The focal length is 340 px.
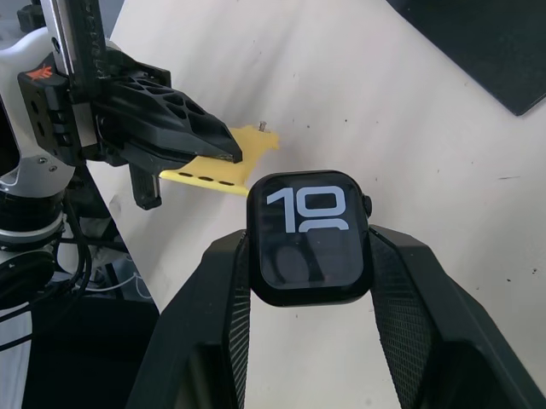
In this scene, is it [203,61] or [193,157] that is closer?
[193,157]

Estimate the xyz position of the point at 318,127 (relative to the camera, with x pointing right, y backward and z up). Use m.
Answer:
(0.028, -0.210, 0.048)

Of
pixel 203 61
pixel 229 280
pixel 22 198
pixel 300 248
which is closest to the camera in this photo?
pixel 229 280

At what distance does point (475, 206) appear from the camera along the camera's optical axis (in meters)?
0.14

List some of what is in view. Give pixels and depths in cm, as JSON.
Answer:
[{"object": "strap", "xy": [223, 163], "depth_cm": 14.1}]

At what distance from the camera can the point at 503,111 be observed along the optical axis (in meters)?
0.14

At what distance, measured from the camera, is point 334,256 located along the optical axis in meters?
0.09

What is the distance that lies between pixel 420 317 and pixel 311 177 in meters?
0.05

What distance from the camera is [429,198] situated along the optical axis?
0.503 feet

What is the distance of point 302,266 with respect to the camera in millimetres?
91

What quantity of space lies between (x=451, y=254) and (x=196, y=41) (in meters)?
0.34

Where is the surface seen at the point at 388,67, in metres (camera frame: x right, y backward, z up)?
(0.064, -0.185, 0.076)

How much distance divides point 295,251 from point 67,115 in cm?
12.5

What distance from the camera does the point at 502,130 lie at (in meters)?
0.14

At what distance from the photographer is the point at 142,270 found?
320 millimetres

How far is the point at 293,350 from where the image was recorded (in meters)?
0.18

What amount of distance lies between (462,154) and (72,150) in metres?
0.18

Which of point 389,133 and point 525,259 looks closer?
point 525,259
